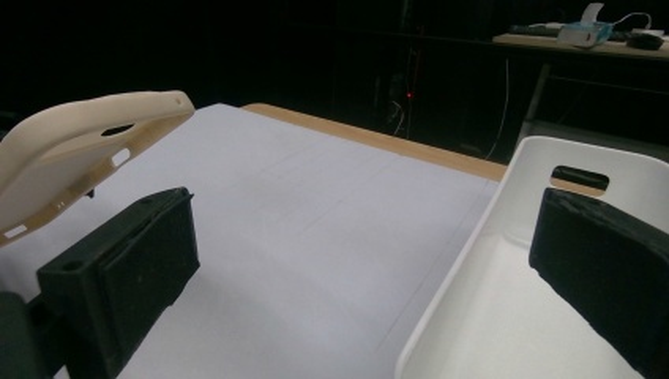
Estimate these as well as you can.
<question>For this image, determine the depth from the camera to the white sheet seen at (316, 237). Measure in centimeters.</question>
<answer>32.1</answer>
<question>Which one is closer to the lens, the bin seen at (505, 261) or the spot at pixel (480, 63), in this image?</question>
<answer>bin seen at (505, 261)</answer>
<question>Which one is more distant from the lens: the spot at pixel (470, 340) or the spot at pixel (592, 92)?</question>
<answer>spot at pixel (592, 92)</answer>
